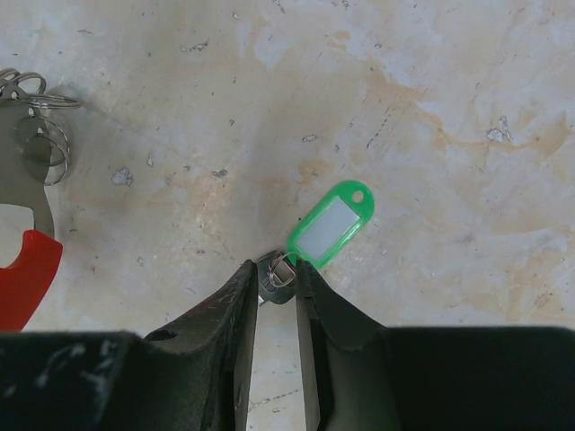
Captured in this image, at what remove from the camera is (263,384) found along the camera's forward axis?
17.7 centimetres

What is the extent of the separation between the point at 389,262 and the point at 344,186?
4.3 cm

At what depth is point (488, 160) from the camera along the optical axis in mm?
162

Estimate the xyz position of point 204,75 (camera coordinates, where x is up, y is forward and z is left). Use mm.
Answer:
(61, 150, 36)

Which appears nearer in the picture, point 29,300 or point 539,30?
point 29,300

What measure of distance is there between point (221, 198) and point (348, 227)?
60 mm

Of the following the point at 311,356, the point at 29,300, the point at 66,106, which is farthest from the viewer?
the point at 66,106

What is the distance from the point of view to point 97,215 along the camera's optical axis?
15.8 cm

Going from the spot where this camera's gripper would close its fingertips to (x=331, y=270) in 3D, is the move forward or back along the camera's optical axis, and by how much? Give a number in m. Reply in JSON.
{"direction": "forward", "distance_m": 0.019}

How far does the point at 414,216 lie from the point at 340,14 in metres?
0.10

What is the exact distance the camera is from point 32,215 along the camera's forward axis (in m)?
0.16

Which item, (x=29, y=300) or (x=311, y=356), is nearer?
(x=311, y=356)

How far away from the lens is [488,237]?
16.9cm

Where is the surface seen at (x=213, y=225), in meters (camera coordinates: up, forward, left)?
(-0.003, 0.162, 0.034)

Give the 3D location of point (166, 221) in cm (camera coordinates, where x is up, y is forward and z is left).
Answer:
(-0.1, 16.0, 5.5)

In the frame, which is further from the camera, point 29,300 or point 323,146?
point 323,146

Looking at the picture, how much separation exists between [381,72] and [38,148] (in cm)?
15.2

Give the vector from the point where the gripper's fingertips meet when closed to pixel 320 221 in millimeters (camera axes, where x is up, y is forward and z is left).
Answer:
(19, 14, -19)

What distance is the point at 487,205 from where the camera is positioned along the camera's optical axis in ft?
0.54

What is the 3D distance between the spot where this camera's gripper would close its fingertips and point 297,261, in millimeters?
8

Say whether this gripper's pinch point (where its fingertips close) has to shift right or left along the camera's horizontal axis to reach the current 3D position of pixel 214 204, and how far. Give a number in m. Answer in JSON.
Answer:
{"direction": "left", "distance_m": 0.029}

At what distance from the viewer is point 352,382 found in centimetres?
5.1

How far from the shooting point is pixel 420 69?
0.504 feet

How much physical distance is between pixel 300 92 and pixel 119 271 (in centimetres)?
11.7

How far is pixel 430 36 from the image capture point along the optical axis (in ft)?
0.50

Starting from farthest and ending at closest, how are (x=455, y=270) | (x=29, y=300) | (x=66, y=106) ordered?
(x=455, y=270) → (x=66, y=106) → (x=29, y=300)

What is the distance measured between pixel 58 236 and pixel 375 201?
14.6 centimetres
